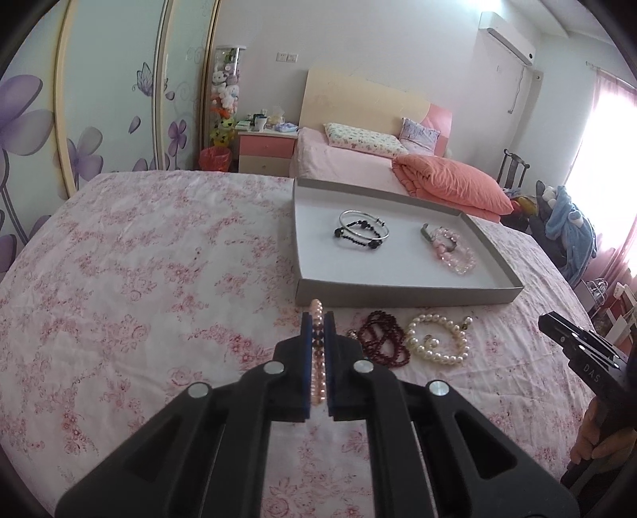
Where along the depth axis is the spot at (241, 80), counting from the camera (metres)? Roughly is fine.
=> It's 1.61 metres away.
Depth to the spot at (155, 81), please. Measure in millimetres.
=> Looks like 854 millimetres.
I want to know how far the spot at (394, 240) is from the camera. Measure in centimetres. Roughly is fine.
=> 33 centimetres from the camera.
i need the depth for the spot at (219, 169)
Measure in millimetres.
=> The spot at (219, 169) sits about 1686 millimetres away.
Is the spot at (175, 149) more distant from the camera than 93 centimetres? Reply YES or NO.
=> YES
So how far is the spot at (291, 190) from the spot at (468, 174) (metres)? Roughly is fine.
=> Roughly 1.27 metres.
